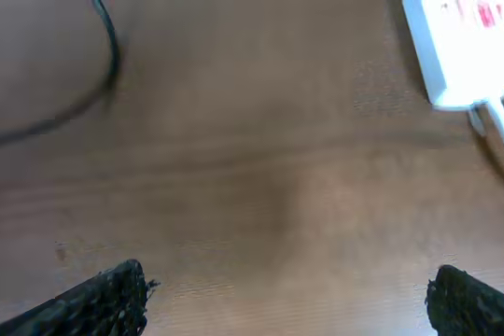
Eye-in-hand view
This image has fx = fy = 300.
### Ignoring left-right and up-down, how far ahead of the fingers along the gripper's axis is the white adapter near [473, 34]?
Along the gripper's pointing direction, the white adapter near [473, 34] lies ahead of the fingertips by 12.8 cm.

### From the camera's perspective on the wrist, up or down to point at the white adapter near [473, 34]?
In the wrist camera frame, the gripper points at the white adapter near [473, 34] by going up.

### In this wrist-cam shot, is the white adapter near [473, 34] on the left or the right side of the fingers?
The white adapter near [473, 34] lies to the gripper's right.

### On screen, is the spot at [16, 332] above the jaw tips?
No.

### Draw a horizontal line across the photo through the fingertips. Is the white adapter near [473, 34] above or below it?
The white adapter near [473, 34] appears above the fingertips in the photo.

